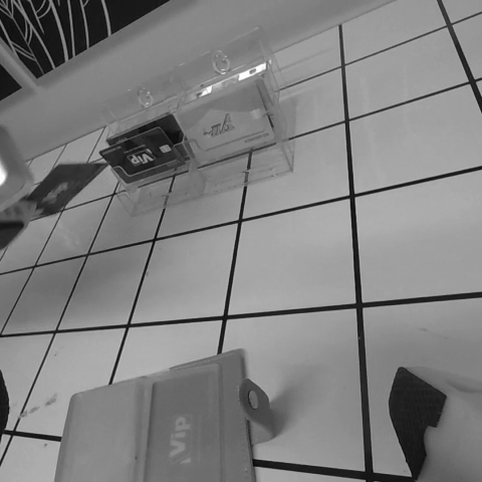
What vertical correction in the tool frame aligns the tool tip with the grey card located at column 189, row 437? 156 mm down
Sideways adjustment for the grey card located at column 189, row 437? 2 mm to the left
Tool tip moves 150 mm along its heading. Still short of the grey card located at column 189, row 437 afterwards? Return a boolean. false
